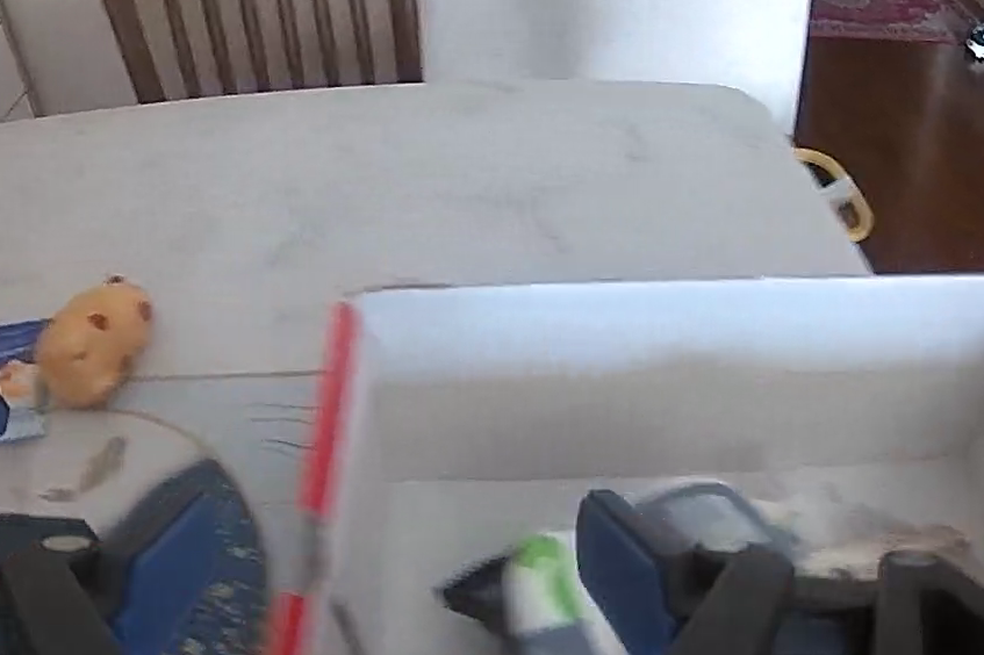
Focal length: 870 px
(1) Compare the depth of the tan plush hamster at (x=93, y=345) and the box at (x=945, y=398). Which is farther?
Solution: the tan plush hamster
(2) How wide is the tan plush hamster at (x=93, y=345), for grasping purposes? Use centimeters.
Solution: 4.7 cm
